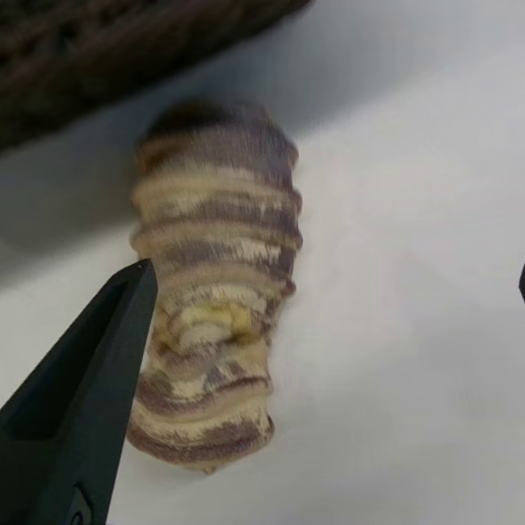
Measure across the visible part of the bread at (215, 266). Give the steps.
Physical size ≈ 14.5 cm
Edge pixels: (205, 472), (223, 107)
Size in pixels = √((223 − 205)² + (472 − 107)²) = 365 px
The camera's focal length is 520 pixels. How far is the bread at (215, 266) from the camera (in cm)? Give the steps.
Depth = focal length × physical size ÷ size in pixels = 520 × 14.5 ÷ 365 = 20.7 cm
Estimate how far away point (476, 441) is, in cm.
24.7
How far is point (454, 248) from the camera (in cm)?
25.5
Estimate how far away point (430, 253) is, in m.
0.25
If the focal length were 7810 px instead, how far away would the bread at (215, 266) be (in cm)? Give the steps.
Depth = focal length × physical size ÷ size in pixels = 7810 × 14.5 ÷ 365 = 310.3 cm
